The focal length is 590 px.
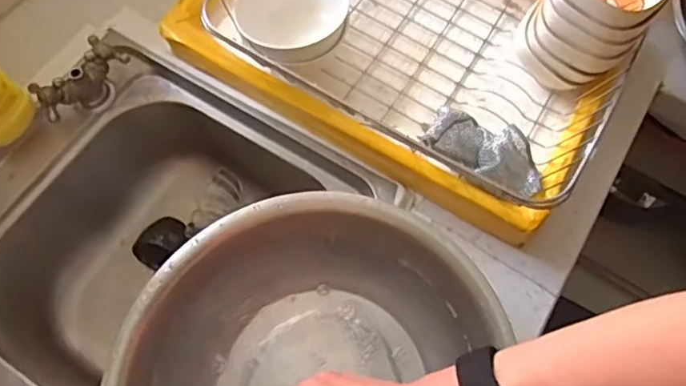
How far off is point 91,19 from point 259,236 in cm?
38.8

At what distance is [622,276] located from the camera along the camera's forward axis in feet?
3.969

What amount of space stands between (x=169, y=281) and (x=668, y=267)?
1.030 meters

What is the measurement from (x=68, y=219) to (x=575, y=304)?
100.2cm

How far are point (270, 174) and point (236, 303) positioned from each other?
0.258 m

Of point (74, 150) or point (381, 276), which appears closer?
point (381, 276)

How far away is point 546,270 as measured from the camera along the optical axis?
572 millimetres

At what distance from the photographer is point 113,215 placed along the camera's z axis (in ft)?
2.475

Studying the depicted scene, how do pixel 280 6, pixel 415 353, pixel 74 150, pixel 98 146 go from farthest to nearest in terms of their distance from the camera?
1. pixel 98 146
2. pixel 74 150
3. pixel 280 6
4. pixel 415 353

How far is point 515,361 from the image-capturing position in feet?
1.113

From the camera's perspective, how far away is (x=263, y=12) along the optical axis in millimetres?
575

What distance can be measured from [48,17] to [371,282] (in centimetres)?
50.9

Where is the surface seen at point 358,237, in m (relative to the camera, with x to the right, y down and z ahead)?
(0.015, 0.037, 0.530)

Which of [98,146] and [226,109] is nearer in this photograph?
[226,109]

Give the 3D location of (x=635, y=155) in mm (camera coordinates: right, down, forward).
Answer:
(489, -63, 958)

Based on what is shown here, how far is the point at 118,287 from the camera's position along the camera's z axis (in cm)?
74.2

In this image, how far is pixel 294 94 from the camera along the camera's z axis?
23.34 inches

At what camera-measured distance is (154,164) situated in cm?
75.7

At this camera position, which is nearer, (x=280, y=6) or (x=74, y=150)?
(x=280, y=6)

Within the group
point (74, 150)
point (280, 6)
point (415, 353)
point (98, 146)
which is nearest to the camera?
point (415, 353)

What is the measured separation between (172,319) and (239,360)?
6.4 cm

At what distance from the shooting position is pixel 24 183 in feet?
2.113

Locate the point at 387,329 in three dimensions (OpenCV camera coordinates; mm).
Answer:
(40, 116, 529)
